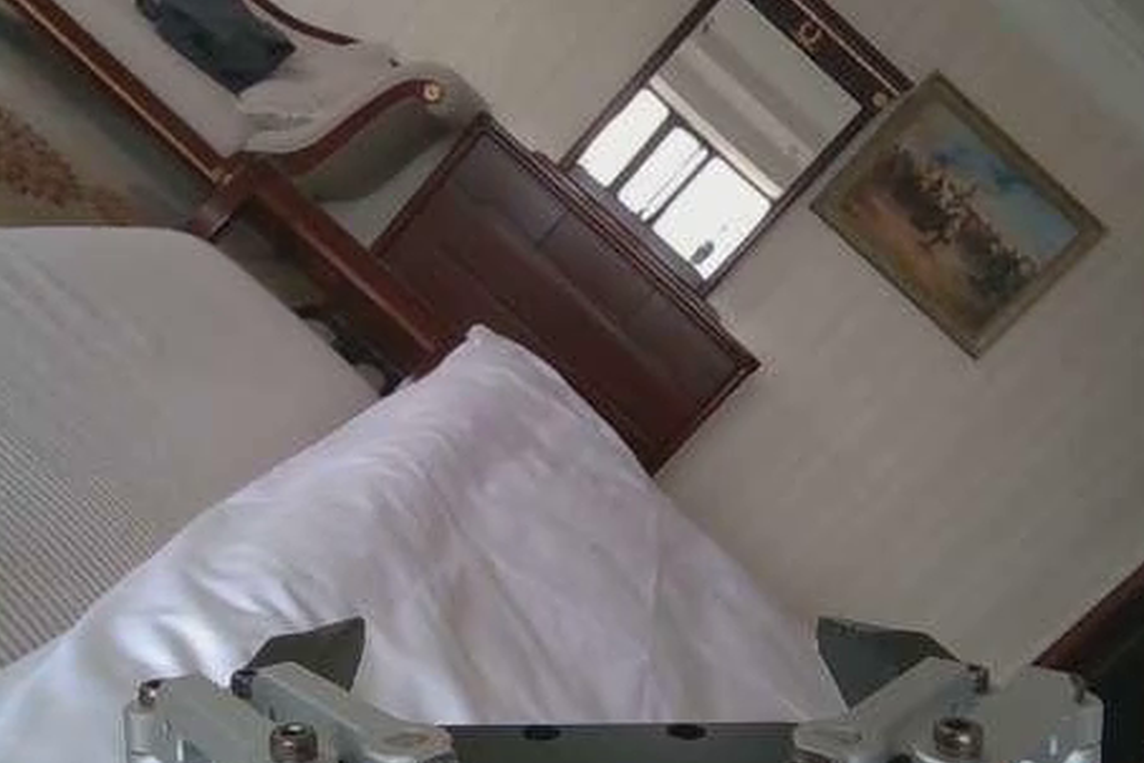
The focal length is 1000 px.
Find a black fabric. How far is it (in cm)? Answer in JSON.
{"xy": [200, 18], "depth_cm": 295.7}
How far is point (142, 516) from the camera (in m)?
0.845
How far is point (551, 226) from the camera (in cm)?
307.0
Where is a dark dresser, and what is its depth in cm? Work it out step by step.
Position in the image: (503, 246)
Opposite edges: (428, 184), (703, 418)
Size in the image = √((703 − 428)² + (418 − 184)²) = 361 px
True size ≈ 112.4 cm
Distance from the camera = focal length × true size / size in the image = 1000 × 112.4 / 361 = 311.4 cm
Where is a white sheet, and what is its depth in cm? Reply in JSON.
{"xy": [521, 572], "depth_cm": 87.7}
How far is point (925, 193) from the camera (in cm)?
340.2
